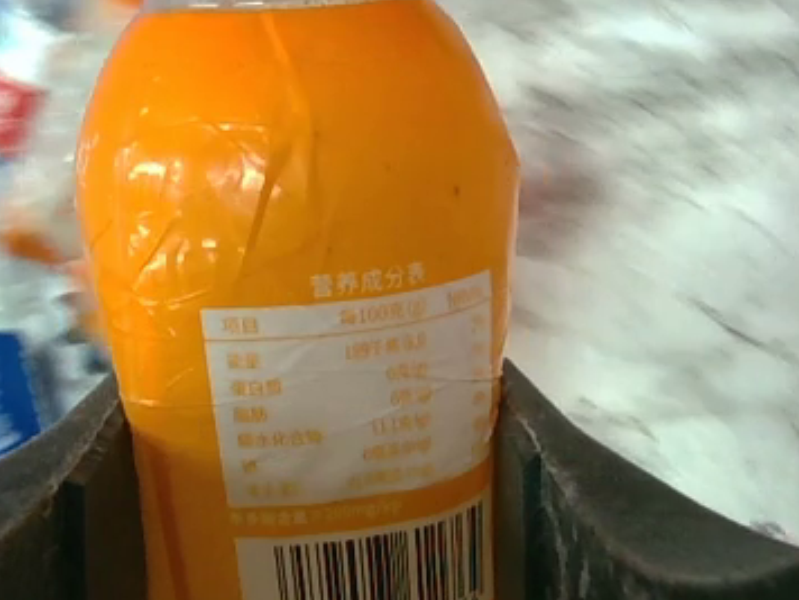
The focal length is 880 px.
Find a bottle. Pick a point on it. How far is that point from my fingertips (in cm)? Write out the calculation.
Where the fingertips would meet: pixel (336, 378), depth ≈ 14.9 cm
Bottle: pixel (297, 165), depth ≈ 9.8 cm
Forward = object depth − fingertip depth = 9.8 − 14.9 = -5.1 cm
Right of the fingertips ≈ -0.2 cm
Down from the fingertips ≈ -3.0 cm
Total distance = √(forward² + right² + down²) = √((-5.1)² + (-0.2)² + (-3.0)²) = 5.9 cm
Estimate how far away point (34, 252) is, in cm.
44.5
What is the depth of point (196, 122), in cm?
9.9
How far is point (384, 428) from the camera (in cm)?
10.7
